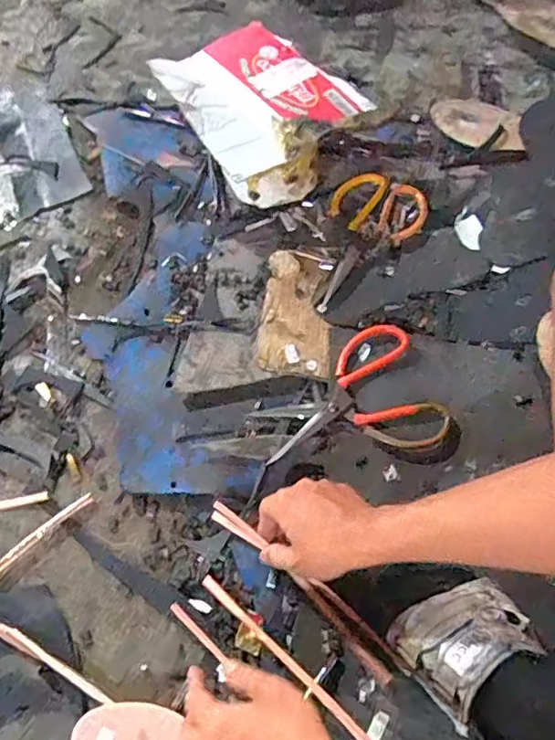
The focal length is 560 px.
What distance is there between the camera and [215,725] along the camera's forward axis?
0.38 meters

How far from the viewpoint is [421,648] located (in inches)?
17.49

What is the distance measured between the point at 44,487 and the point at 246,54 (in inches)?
22.40

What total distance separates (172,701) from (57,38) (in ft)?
3.00

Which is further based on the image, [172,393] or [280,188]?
[280,188]

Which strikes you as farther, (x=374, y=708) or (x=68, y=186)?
(x=68, y=186)

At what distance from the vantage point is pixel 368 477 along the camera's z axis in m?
0.56

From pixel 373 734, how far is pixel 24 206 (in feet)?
2.35

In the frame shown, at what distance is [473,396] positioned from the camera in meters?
0.59

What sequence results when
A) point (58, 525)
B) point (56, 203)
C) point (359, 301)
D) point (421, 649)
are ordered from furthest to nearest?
point (56, 203) > point (359, 301) > point (58, 525) > point (421, 649)

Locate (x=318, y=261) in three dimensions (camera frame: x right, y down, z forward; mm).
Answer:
(50, -133, 686)

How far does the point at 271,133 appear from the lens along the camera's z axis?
0.64 m

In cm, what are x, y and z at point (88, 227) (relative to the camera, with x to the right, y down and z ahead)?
(-24.4, -18.3, 71.9)

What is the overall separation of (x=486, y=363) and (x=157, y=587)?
16.37 inches

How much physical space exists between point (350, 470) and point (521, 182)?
0.45m

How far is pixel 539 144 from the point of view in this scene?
75.2cm

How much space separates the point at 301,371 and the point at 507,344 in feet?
0.76

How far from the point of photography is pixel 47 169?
2.474ft

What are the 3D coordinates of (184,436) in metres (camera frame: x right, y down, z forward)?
(-0.097, 0.069, 0.586)

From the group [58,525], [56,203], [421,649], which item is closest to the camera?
[421,649]

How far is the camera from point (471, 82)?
0.81m

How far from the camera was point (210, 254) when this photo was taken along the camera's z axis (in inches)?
27.52
